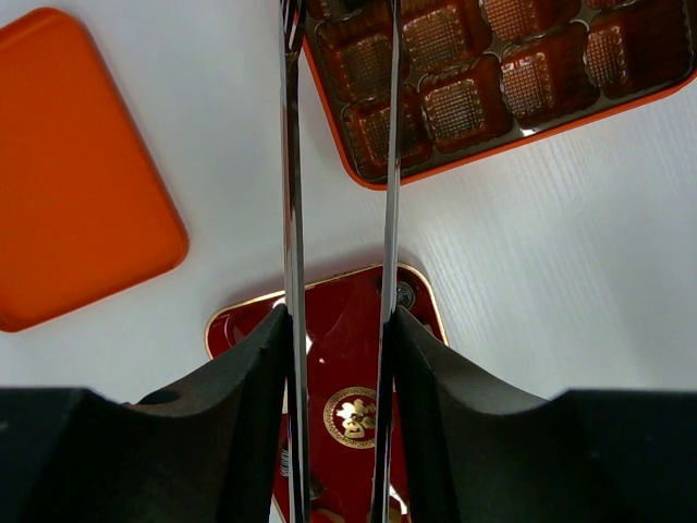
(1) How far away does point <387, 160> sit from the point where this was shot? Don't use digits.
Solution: Two hundred seventy-four millimetres.
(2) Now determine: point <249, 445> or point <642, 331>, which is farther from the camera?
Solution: Point <642, 331>.
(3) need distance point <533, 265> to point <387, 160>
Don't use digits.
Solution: One hundred twenty-one millimetres.
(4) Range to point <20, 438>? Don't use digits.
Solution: Thirty-two millimetres.
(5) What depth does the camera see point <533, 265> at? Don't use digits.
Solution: Two hundred eighty-eight millimetres.
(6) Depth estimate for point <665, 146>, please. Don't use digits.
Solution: Two hundred sixty millimetres.
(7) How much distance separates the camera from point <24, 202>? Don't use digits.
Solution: Three hundred thirteen millimetres.
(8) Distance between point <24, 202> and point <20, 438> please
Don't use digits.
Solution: Three hundred fifty-nine millimetres.
